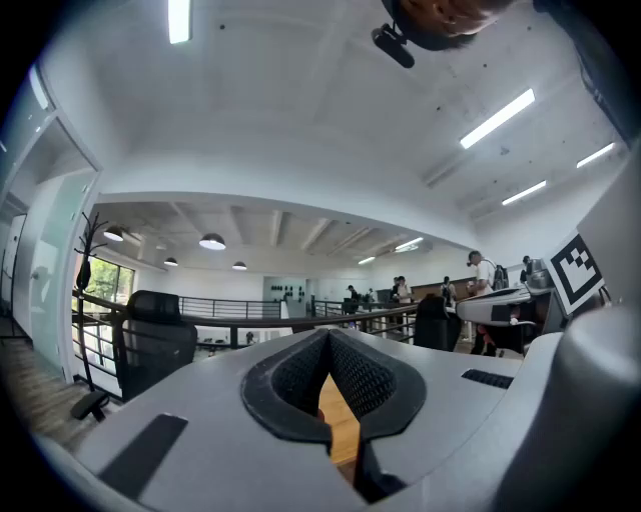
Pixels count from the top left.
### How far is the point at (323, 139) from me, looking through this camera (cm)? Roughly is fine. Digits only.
216

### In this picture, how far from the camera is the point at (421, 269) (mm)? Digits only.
5437

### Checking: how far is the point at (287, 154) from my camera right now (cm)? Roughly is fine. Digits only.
180

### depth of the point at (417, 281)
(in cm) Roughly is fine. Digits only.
547

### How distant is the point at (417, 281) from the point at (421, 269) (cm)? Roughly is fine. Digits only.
51

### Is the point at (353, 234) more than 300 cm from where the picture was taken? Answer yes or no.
Yes.

